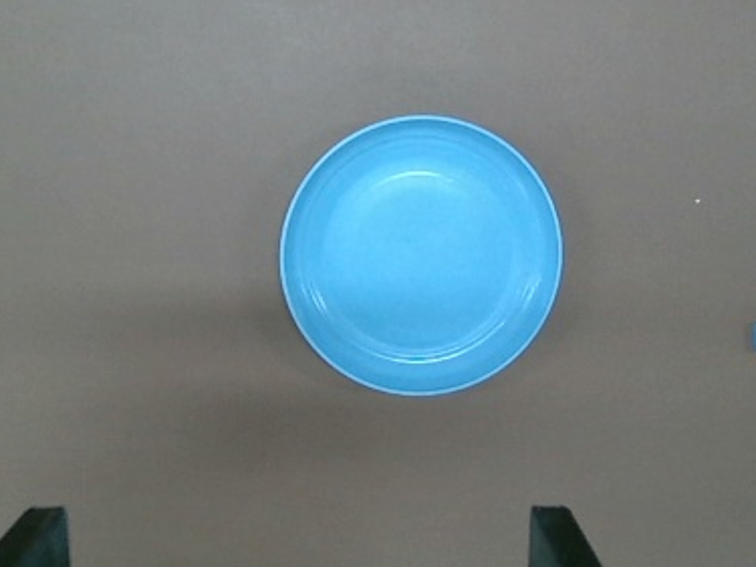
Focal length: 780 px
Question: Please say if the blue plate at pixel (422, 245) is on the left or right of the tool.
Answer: Right.

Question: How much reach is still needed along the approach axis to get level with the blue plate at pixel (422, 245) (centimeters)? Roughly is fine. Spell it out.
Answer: Forty centimetres.

